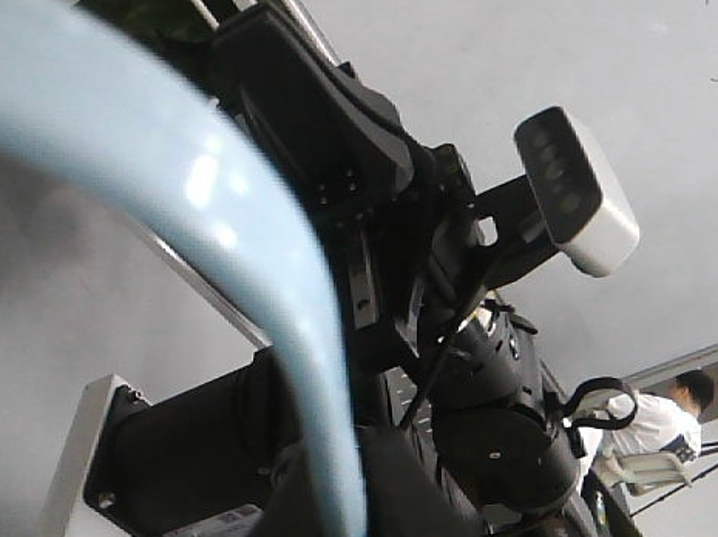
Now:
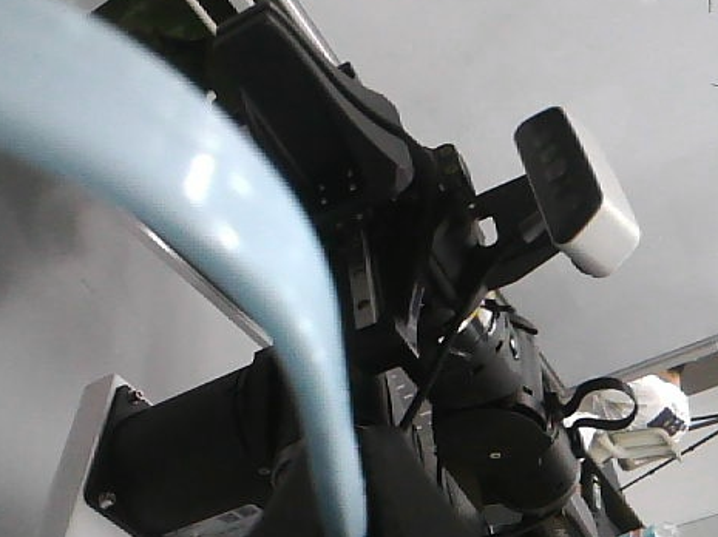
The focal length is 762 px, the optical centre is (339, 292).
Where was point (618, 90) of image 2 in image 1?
[616, 84]
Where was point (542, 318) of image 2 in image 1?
[542, 319]
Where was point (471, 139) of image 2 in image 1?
[470, 137]
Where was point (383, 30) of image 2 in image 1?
[378, 20]
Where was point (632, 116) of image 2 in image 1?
[630, 112]
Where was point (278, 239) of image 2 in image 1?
moved
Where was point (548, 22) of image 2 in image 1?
[544, 14]
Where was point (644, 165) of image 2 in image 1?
[643, 163]
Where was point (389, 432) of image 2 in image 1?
on the gripper
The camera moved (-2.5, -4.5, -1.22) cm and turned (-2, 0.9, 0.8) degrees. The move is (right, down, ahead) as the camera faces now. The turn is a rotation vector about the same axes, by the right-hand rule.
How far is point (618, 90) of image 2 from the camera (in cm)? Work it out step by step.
Match in image 1: (616, 84)
Lens distortion: small
Corrected for the turn = (616, 84) rotated by (2, -0.9, -0.8) degrees = (602, 53)
Disparity in y = 53 - 90 = -37 px
Pixels from centre = 53 - 292 = -239 px
Depth = (focal length * move down - pixels from centre * move ahead) / disparity = (762 * (-4.5) - (-239) * (-1.22)) / (-37) = (-3429 - 291.58) / (-37) = -3720.58 / (-37) = 100.6 cm
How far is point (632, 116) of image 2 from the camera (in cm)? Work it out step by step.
Match in image 1: (630, 112)
Lens distortion: small
Corrected for the turn = (630, 112) rotated by (2, -0.9, -0.8) degrees = (616, 81)
Disparity in y = 81 - 116 = -35 px
Pixels from centre = 81 - 292 = -211 px
Depth = (focal length * move down - pixels from centre * move ahead) / disparity = (762 * (-4.5) - (-211) * (-1.22)) / (-35) = (-3429 - 257.42) / (-35) = -3686.42 / (-35) = 105.3 cm
